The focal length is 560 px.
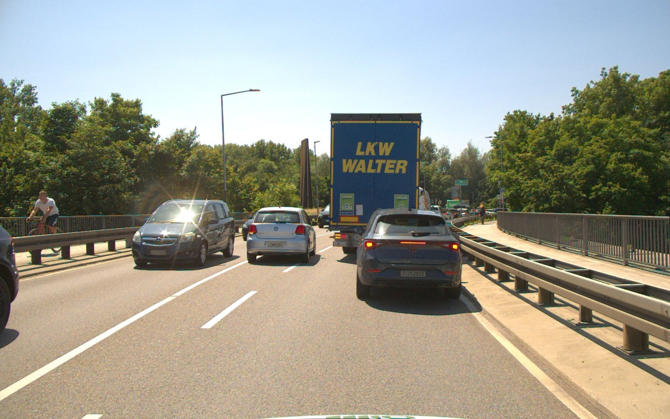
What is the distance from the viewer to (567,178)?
48.9m

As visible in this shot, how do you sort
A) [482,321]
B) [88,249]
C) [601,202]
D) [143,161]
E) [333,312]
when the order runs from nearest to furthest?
[482,321], [333,312], [88,249], [143,161], [601,202]

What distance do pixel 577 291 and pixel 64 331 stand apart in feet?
19.2

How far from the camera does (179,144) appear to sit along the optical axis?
39301 mm

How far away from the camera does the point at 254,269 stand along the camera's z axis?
1317cm

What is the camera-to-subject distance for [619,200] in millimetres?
45650

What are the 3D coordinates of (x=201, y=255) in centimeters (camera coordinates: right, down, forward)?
(-345, 117, 1402)

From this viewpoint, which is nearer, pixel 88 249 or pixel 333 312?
pixel 333 312

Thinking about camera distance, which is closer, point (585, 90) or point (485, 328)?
point (485, 328)

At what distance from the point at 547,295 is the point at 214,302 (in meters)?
4.93

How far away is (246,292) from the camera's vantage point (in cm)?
974

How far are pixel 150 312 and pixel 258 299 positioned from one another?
177 cm

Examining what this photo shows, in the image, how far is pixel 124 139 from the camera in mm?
37095

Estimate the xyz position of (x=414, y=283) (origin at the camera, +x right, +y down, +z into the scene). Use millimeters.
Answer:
(1132, 1131, 8623)

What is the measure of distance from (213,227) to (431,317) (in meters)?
8.54

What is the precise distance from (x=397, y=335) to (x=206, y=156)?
32022 millimetres

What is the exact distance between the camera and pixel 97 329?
671cm

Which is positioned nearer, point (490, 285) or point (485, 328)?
point (485, 328)

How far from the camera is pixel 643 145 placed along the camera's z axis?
5216 centimetres

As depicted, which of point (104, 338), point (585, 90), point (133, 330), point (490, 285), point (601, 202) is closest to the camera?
point (104, 338)

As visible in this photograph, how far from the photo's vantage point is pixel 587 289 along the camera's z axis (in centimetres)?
602

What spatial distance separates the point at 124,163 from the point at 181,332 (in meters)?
31.4

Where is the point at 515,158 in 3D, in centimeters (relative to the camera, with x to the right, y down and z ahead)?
(1619, -418, 5215)
